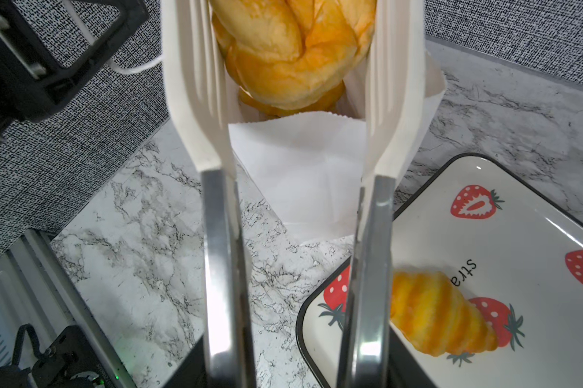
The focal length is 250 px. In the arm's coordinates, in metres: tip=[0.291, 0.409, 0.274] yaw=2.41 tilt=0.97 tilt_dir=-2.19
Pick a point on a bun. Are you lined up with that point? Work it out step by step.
Bun: pixel (292, 40)
Where the gripper would land if lowered vertically: (339, 320)
Offset right in the image ≈ -0.002 m
Offset up in the image ≈ 0.091 m
Image right, in the arm's axes = (cos(yaw), sin(yaw)) = (cos(2.41), sin(2.41)) = (-0.744, 0.668)
Image up, in the arm's axes = (-sin(yaw), cos(yaw)) = (-0.668, -0.744)
Move = offset right × image right + offset up × image up = -0.002 × (-0.744, 0.668) + 0.091 × (-0.668, -0.744) = (-0.059, -0.069) m
New position = tip + move = (0.291, 0.409) + (-0.059, -0.069) = (0.232, 0.340) m
Length of the move = √((-0.059)² + (-0.069)²) = 0.091 m
Lined up (within 0.02 m)? 0.091 ≥ 0.02, so no
